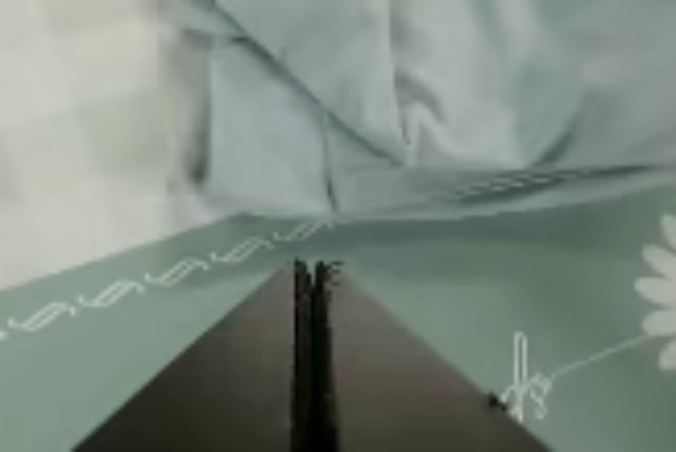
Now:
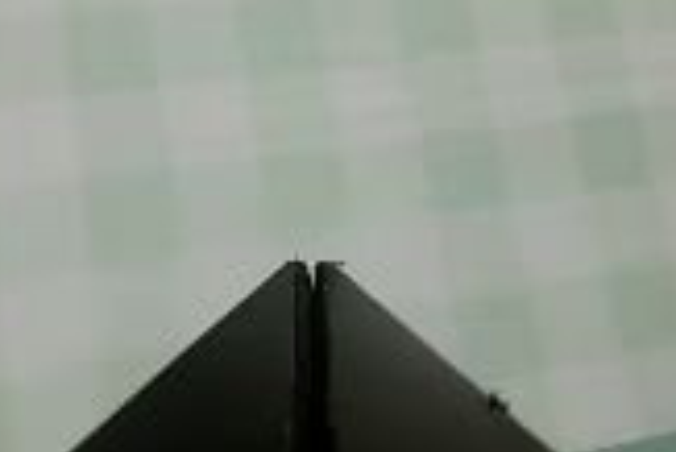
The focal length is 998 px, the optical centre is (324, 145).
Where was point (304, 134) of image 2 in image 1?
out of view
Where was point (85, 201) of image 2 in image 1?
out of view
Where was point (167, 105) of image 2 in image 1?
out of view
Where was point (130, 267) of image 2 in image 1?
out of view
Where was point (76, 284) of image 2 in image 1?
out of view
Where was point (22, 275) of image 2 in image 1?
out of view
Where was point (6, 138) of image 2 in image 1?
out of view
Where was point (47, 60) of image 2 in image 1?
out of view
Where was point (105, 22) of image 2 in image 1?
out of view
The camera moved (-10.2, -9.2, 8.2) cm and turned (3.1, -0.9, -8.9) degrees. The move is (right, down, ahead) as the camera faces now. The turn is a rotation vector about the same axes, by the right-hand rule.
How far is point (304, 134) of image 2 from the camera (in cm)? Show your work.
Same point in image 1: out of view, so can't triangulate
Estimated depth ≈ 45.6 cm
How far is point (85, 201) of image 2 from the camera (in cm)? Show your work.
Same point in image 1: out of view, so can't triangulate
Estimated depth ≈ 42.7 cm
